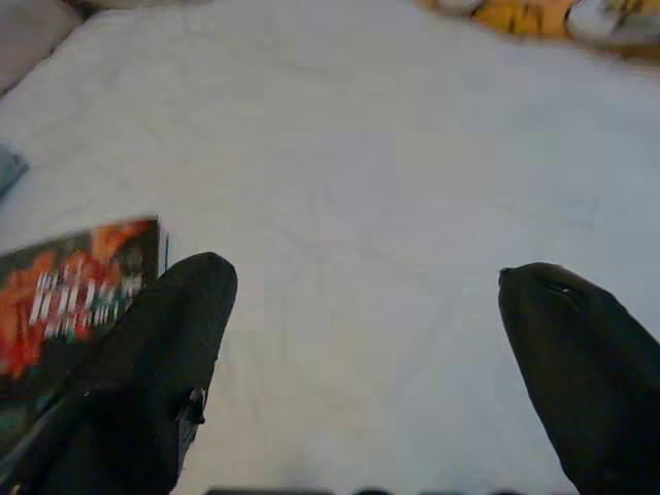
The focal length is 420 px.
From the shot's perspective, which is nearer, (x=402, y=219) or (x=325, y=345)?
(x=325, y=345)

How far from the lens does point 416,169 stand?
0.425 metres

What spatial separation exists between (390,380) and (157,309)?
219mm

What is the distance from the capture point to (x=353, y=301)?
0.309m

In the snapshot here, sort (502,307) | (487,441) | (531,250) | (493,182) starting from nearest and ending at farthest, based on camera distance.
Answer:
(502,307)
(487,441)
(531,250)
(493,182)

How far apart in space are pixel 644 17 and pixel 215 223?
59.5cm

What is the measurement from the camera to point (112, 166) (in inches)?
18.38

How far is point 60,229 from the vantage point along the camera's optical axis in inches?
15.34

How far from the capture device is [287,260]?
342 mm

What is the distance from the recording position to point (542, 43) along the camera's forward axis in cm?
62.3

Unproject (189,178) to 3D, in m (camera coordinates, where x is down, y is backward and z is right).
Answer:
(-0.071, -0.437, -0.150)

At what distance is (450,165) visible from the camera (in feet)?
1.396

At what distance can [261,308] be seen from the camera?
0.308 metres

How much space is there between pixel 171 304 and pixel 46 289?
30.0 centimetres

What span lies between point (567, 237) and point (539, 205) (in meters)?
0.042

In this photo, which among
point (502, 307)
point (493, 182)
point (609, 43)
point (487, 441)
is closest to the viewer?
point (502, 307)

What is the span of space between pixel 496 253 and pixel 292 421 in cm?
20.0

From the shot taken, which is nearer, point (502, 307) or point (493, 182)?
point (502, 307)

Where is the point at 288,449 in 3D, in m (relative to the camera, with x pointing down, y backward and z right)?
(0.116, -0.245, -0.027)

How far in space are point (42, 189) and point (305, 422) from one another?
0.382 meters

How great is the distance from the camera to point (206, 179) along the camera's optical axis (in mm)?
435

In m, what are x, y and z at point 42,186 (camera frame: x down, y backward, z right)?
(-0.065, -0.447, -0.309)

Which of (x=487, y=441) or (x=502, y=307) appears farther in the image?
(x=487, y=441)
